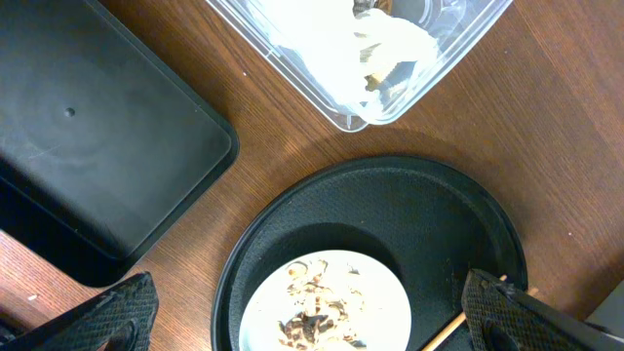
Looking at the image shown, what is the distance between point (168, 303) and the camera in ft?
1.056

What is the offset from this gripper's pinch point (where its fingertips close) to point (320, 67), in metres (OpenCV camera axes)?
(0.007, -0.130, 0.185)

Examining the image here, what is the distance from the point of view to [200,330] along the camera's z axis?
33.2cm

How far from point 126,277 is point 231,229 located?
11.1cm

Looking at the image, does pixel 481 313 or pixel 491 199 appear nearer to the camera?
pixel 481 313

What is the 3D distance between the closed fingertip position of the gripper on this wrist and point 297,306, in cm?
25.5

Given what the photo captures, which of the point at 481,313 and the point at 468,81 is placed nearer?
the point at 481,313

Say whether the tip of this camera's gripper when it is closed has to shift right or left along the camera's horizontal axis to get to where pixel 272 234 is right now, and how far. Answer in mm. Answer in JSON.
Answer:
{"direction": "left", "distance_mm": 42}

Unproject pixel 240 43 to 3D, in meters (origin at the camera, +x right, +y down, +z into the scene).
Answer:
(-0.069, -0.126, 0.299)

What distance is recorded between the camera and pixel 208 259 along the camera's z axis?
0.323m

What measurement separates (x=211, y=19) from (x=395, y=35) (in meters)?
0.168

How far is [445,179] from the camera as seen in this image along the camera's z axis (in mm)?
348

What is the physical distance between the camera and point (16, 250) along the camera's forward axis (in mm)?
289

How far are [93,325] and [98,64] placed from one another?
0.286 metres

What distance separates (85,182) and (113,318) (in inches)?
10.71

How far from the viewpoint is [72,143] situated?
11.17 inches

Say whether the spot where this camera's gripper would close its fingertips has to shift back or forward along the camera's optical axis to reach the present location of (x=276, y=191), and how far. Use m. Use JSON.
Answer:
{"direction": "forward", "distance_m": 0.230}

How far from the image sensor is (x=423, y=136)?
34.6cm

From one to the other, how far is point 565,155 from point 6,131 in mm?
587

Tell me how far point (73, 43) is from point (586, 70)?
542mm

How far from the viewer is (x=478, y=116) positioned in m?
0.355

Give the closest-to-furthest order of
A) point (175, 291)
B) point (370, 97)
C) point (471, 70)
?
point (370, 97) → point (175, 291) → point (471, 70)

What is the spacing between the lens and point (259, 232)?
0.325 meters

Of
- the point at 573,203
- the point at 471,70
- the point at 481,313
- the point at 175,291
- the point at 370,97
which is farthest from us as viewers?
the point at 573,203

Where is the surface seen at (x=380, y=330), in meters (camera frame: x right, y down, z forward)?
(0.077, 0.175, 0.360)

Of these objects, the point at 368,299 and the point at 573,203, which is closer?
the point at 368,299

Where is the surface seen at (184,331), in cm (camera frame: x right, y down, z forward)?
(-13.5, 16.3, 32.9)
